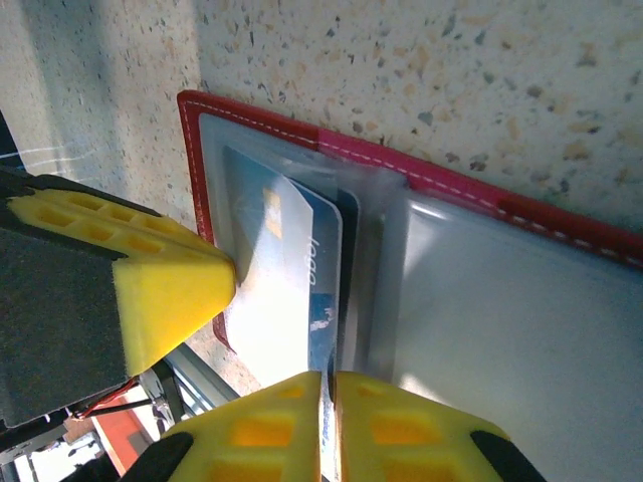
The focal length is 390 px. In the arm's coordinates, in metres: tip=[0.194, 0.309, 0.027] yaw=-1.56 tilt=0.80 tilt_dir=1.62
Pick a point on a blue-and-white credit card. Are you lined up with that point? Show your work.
Blue-and-white credit card: pixel (292, 260)
Going straight down, the gripper lands at: (365, 362)
Offset right in the image: about -0.022 m
Offset up in the image: about 0.023 m
Image right, in the arm's axes = (cos(yaw), sin(yaw)) = (cos(-1.56), sin(-1.56)) = (0.011, -1.000)
Image up, in the arm's axes = (-sin(yaw), cos(yaw)) = (1.000, 0.011)
Move = offset right * image right + offset up * image up = -0.022 * (0.011, -1.000) + 0.023 * (1.000, 0.011) = (0.023, 0.022) m
New position = tip + move = (0.194, 0.309) + (0.023, 0.022) = (0.217, 0.331) m
Length of the move = sqrt(0.023^2 + 0.022^2) = 0.032 m
Lined up (within 0.02 m)? 0.032 >= 0.02, so no
